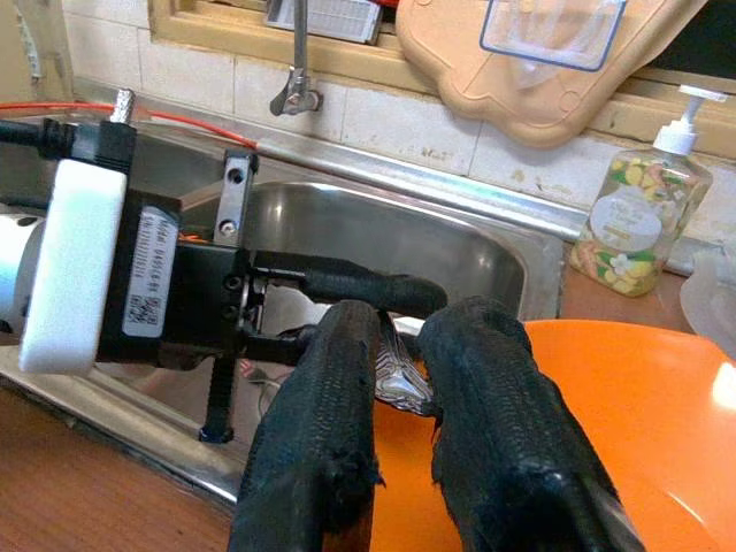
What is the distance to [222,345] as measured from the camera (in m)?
0.174

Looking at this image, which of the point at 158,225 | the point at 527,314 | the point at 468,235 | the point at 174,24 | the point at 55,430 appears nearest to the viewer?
the point at 158,225

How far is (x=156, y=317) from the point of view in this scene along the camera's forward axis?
0.469ft

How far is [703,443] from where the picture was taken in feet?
0.752

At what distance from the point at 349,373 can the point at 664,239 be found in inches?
17.10

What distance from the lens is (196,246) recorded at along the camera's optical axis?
166 millimetres

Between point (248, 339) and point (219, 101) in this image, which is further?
point (219, 101)

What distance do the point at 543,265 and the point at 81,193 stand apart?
1.418ft

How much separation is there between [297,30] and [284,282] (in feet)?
1.625

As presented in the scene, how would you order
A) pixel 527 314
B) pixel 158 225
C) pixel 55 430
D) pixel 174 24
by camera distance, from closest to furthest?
1. pixel 158 225
2. pixel 55 430
3. pixel 527 314
4. pixel 174 24

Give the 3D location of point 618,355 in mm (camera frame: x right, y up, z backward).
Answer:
(132, -45, -245)

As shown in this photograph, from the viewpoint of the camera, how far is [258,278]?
0.620 feet

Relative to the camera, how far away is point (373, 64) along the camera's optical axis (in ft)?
2.002

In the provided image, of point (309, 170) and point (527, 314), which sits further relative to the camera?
point (309, 170)

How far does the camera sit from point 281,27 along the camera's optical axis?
0.654m

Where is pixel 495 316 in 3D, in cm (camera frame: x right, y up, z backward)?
(2.4, -0.9, -8.8)

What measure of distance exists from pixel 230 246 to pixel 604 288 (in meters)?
0.392

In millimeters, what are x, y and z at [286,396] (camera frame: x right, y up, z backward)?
(-12, -19, -70)

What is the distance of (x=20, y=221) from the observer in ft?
0.525

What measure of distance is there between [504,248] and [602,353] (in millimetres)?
258

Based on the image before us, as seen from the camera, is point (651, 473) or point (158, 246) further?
point (651, 473)

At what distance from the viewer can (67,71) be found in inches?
30.14

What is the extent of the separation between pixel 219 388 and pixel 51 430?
0.101 m
